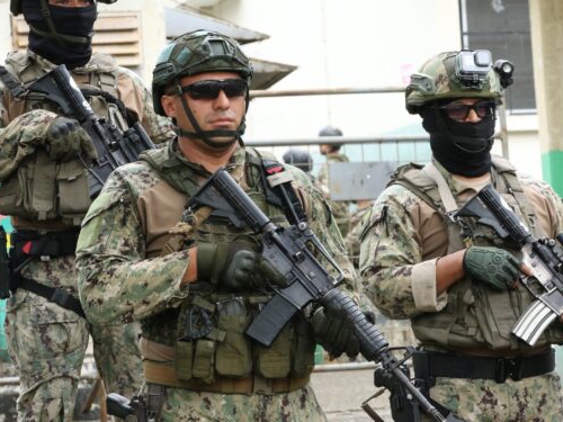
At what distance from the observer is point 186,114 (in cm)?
882

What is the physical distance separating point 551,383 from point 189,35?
2.24 meters

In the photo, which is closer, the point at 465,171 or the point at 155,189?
the point at 155,189

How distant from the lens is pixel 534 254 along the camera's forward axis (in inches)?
400

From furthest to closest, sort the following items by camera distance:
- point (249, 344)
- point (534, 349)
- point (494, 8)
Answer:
point (494, 8) > point (534, 349) > point (249, 344)

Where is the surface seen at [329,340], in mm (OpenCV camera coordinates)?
(146, 394, 8238)

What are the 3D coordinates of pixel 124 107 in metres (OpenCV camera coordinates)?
(-0.69, -0.46, 11.92)

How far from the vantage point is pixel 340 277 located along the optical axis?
858cm

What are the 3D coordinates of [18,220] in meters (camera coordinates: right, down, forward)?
(-1.13, 0.04, 11.59)

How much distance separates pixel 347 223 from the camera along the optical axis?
20.0m

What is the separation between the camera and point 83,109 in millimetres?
11515

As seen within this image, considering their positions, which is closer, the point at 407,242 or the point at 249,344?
the point at 249,344

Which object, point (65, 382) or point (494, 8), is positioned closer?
point (65, 382)

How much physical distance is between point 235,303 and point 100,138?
305 centimetres

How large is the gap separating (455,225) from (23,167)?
2.04 m

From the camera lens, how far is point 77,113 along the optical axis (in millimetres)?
11565

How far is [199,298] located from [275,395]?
39cm

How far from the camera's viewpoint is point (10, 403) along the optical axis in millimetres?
16386

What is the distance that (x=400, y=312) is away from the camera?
10142 millimetres

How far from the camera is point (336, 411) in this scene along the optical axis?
16749mm

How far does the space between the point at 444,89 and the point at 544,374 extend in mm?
1187

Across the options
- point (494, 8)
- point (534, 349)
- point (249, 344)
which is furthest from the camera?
point (494, 8)

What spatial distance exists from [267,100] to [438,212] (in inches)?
1121
